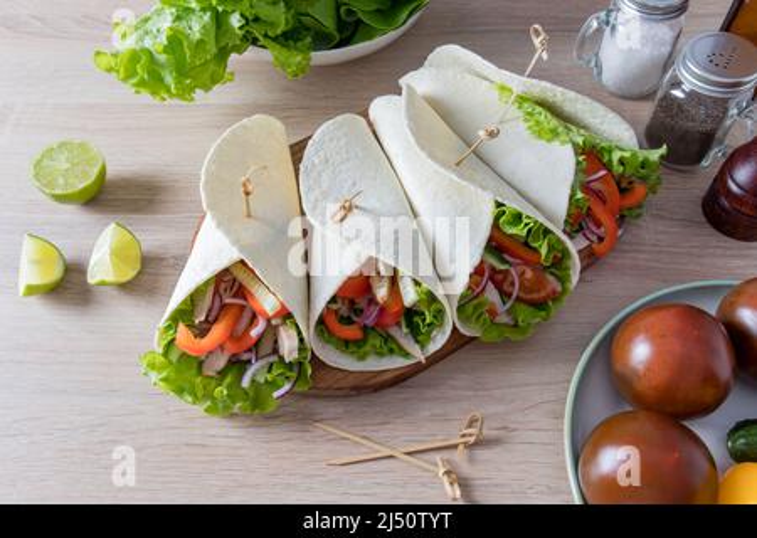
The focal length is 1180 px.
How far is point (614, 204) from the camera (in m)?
0.809
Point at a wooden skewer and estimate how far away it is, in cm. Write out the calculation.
Position in the image: (458, 443)
Edges: (328, 464), (481, 431)
Span in the image = √((481 − 328)² + (464 − 431)²) = 157 px
Actual span ≈ 10.0 cm
Depth = focal length × actual span / span in the image = 1180 × 10.0 / 157 = 75.2 cm
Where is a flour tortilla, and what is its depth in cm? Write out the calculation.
Position in the image: (333, 242)
Edges: (337, 118), (384, 367)
Span in the image = √((384 − 337)² + (367 − 118)²) = 253 px
Actual span ≈ 16.7 cm
Depth = focal length × actual span / span in the image = 1180 × 16.7 / 253 = 77.9 cm
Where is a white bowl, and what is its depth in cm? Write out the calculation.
Position in the image: (345, 51)
Edges: (254, 59), (423, 12)
Span in the image = √((423 − 254)² + (59 − 12)²) = 175 px
Actual span ≈ 13.3 cm
Depth = focal length × actual span / span in the image = 1180 × 13.3 / 175 = 89.7 cm
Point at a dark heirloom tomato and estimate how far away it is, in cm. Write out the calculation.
Position in the image: (646, 463)
Edges: (581, 454), (717, 473)
Span in the image = √((717 − 581)² + (473 − 454)²) = 137 px
Actual span ≈ 7.9 cm
Depth = focal length × actual span / span in the image = 1180 × 7.9 / 137 = 68.0 cm
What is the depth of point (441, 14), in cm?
96.3
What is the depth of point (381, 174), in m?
0.799
